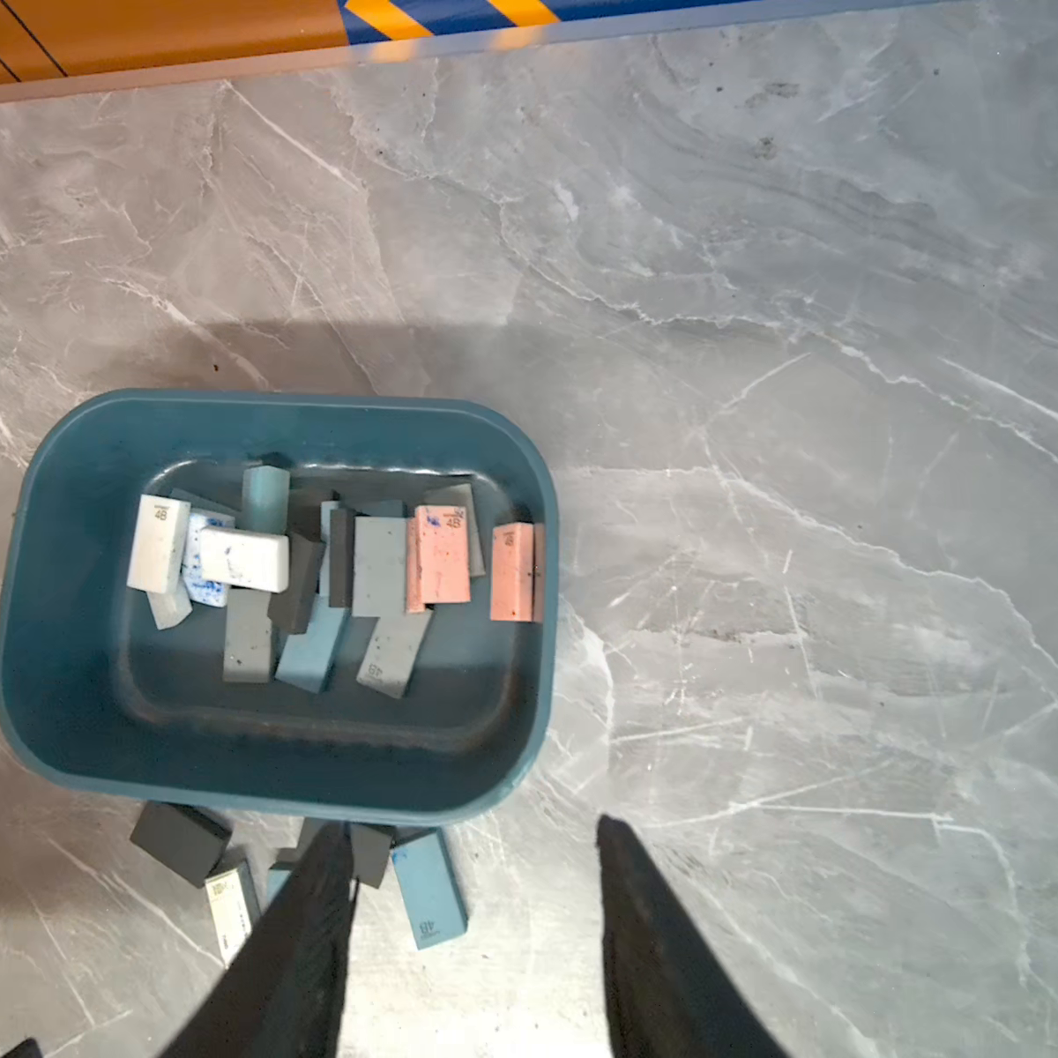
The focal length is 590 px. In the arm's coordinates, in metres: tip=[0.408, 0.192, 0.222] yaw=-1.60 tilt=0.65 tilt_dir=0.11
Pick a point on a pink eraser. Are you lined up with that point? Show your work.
Pink eraser: at (443, 523)
Going straight down, the gripper lands at: (519, 710)
Gap right in the image ≈ -0.036 m
Gap up in the image ≈ 0.082 m
Image right, in the arm's axes = (cos(yaw), sin(yaw)) = (cos(-1.60), sin(-1.60)) = (-0.029, -1.000)
Image up, in the arm's axes = (-sin(yaw), cos(yaw)) = (1.000, -0.029)
Move = gap right · image right + gap up · image up = -0.036 · (-0.029, -1.000) + 0.082 · (1.000, -0.029) = (0.083, 0.034) m
Target = tip + move = (0.408, 0.192) + (0.083, 0.034) = (0.491, 0.226) m
Distance to move = √(0.083² + 0.034²) = 0.090 m
Lined up (within 0.02 m)? 0.090 ≥ 0.02, so no
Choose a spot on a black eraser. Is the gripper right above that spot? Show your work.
Black eraser: at (184, 839)
Going straight down, the gripper lands at: (519, 710)
Gap right in the image ≈ -0.168 m
Gap up in the image ≈ -0.063 m
Image right, in the arm's axes = (cos(yaw), sin(yaw)) = (cos(-1.60), sin(-1.60)) = (-0.029, -1.000)
Image up, in the arm's axes = (-sin(yaw), cos(yaw)) = (1.000, -0.029)
Move = gap right · image right + gap up · image up = -0.168 · (-0.029, -1.000) + (-0.063) · (1.000, -0.029) = (-0.058, 0.170) m
Target = tip + move = (0.408, 0.192) + (-0.058, 0.170) = (0.350, 0.362) m
Distance to move = √((-0.058)² + 0.170²) = 0.180 m
Lined up (within 0.02 m)? 0.180 ≥ 0.02, so no
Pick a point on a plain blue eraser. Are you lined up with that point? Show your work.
Plain blue eraser: at (425, 875)
Going straight down, the gripper lands at: (519, 710)
Gap right in the image ≈ -0.046 m
Gap up in the image ≈ -0.073 m
Image right, in the arm's axes = (cos(yaw), sin(yaw)) = (cos(-1.60), sin(-1.60)) = (-0.029, -1.000)
Image up, in the arm's axes = (-sin(yaw), cos(yaw)) = (1.000, -0.029)
Move = gap right · image right + gap up · image up = -0.046 · (-0.029, -1.000) + (-0.073) · (1.000, -0.029) = (-0.072, 0.048) m
Target = tip + move = (0.408, 0.192) + (-0.072, 0.048) = (0.336, 0.240) m
Distance to move = √((-0.072)² + 0.048²) = 0.087 m
Lined up (within 0.02 m)? 0.087 ≥ 0.02, so no
